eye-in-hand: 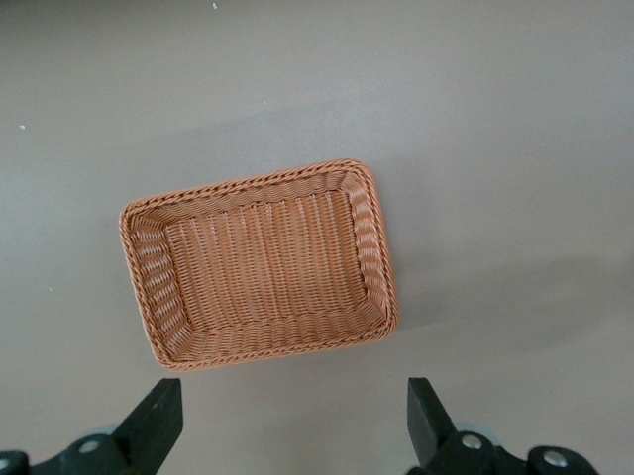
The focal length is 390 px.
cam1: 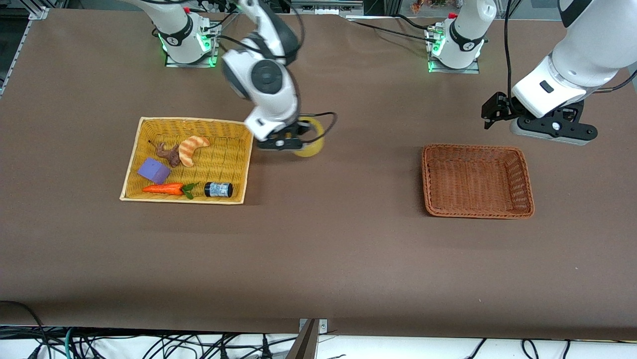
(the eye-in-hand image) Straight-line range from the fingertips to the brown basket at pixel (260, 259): 41.3 cm.
